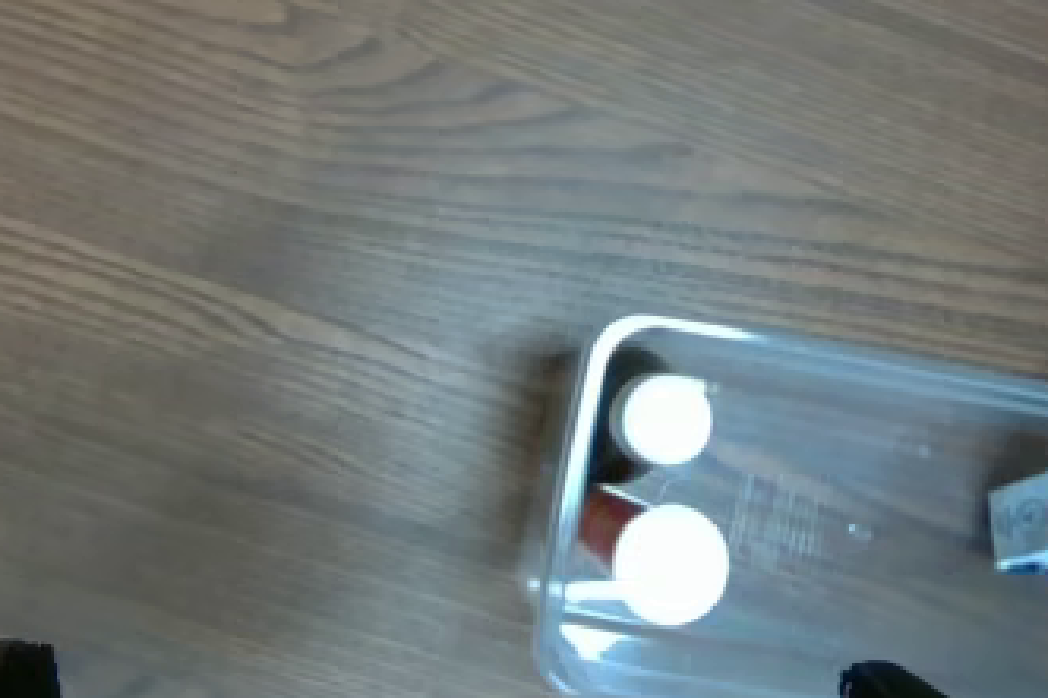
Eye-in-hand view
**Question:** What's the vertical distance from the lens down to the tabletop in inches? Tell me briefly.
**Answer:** It's 17.0 inches up.

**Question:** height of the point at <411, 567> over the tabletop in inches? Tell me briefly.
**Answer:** It's 0.0 inches up.

